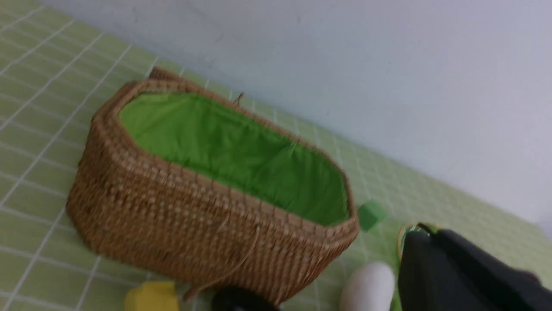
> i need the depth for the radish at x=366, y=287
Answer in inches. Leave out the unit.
17.5
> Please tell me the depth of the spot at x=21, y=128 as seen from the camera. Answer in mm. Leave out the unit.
429
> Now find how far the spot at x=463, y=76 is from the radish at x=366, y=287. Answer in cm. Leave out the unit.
51.7
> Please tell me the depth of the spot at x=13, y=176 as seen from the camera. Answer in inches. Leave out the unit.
14.8
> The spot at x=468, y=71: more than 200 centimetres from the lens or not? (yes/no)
No.
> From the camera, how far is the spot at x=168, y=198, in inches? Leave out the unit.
12.7
